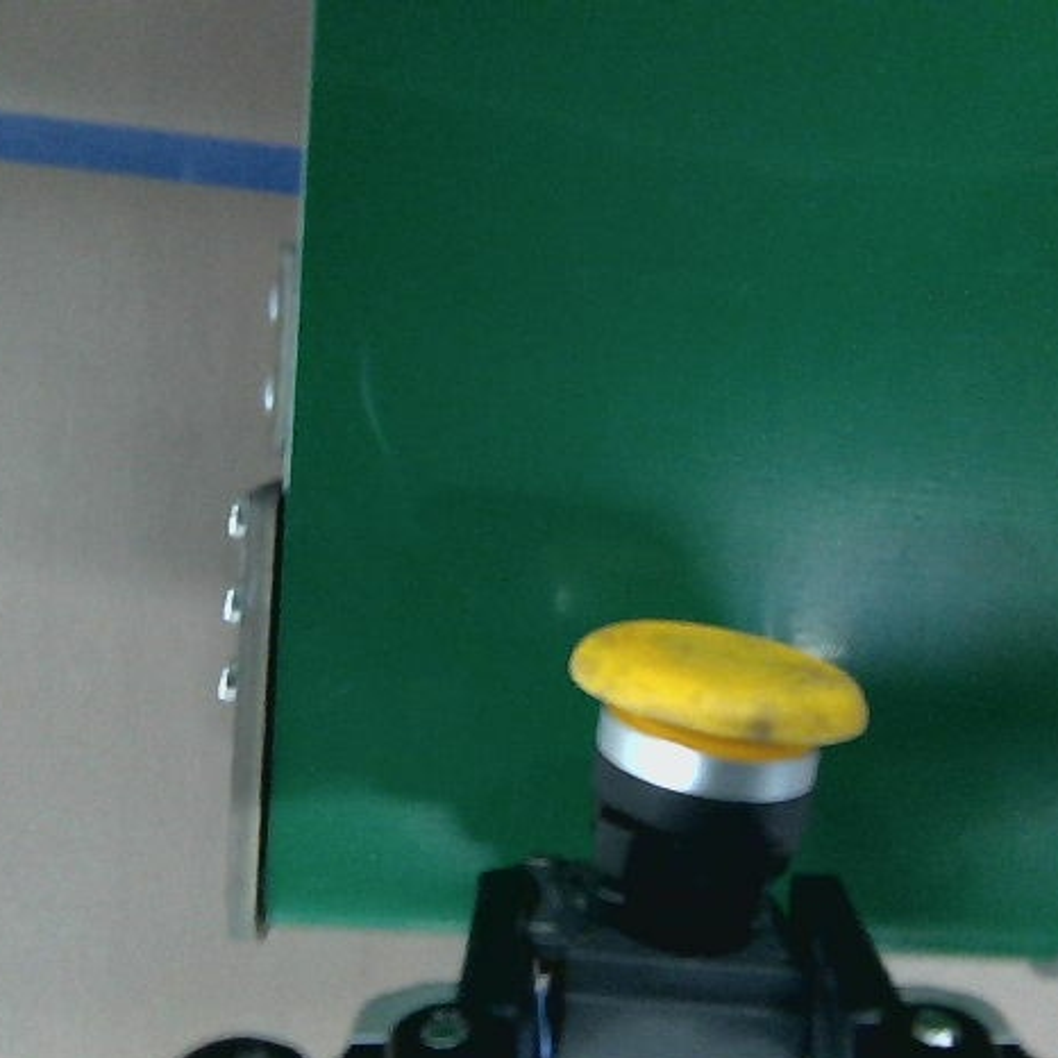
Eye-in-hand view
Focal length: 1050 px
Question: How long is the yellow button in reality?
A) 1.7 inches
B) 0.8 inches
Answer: A

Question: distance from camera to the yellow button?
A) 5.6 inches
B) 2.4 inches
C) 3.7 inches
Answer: A

